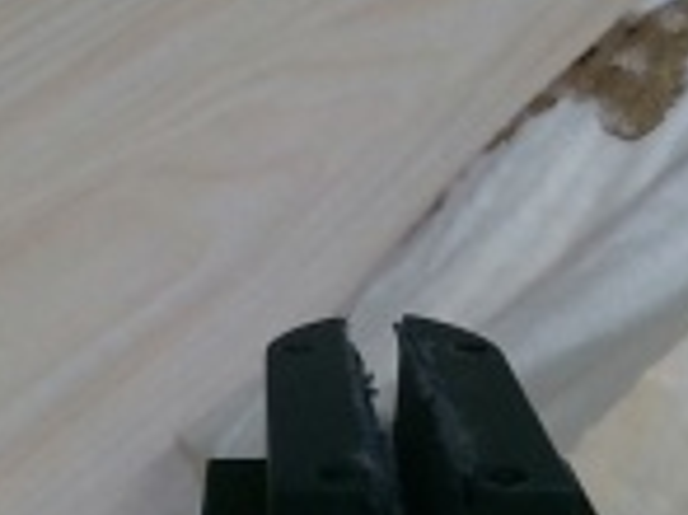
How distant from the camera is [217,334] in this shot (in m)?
0.183

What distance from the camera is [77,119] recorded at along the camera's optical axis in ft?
0.700

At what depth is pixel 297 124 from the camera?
8.37 inches

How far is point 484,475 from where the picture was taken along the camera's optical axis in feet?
0.258

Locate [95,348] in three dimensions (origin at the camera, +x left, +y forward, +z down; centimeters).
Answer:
(4.5, 18.1, 1.7)

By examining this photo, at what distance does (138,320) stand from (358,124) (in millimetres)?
63

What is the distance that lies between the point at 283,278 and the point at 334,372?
0.093m

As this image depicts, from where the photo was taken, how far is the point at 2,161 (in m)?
0.206

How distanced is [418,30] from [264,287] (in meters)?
0.075

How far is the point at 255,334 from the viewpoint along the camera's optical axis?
18.3cm

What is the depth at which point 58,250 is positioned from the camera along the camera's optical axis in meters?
0.193

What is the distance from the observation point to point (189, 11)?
233 millimetres

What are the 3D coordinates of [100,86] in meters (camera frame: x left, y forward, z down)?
(0.052, 0.219, -0.036)

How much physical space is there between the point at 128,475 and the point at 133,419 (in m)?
0.011

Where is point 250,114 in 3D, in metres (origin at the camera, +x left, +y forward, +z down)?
(0.020, 0.214, -0.029)

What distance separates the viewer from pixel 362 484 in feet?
0.258
